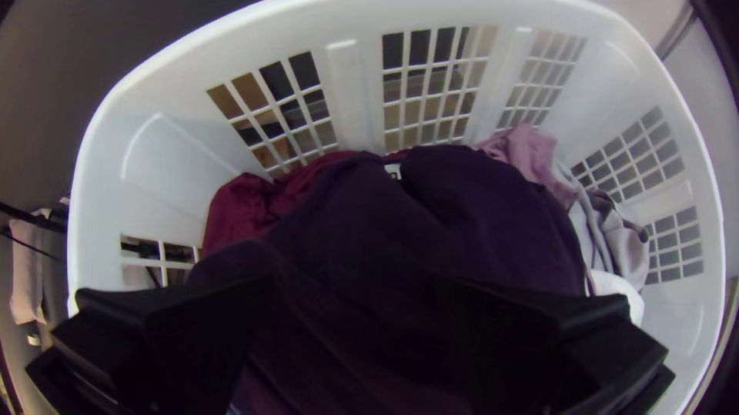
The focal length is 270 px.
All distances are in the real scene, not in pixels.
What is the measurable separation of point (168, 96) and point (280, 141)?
0.11 m

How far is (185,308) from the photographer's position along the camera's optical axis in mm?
52

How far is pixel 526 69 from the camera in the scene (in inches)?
7.69

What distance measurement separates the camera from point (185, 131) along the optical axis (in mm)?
173

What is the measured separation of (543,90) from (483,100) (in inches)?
3.42

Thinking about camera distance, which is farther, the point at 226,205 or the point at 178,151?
the point at 226,205

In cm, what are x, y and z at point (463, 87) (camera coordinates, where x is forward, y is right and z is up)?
(21.8, 10.7, 12.0)

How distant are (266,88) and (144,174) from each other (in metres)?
0.12

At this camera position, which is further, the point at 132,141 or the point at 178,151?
the point at 178,151

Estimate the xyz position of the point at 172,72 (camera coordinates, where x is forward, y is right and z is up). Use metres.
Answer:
(0.129, -0.119, 0.093)

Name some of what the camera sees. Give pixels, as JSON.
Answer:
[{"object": "dark garment", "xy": [384, 222]}]

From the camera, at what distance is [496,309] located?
0.06m

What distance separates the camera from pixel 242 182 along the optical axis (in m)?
0.23

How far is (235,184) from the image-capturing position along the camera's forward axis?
0.766 ft

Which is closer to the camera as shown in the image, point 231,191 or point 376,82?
point 376,82

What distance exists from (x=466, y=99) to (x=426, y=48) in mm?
86

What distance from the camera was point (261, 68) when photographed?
6.01 inches

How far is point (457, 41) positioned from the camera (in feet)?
0.55
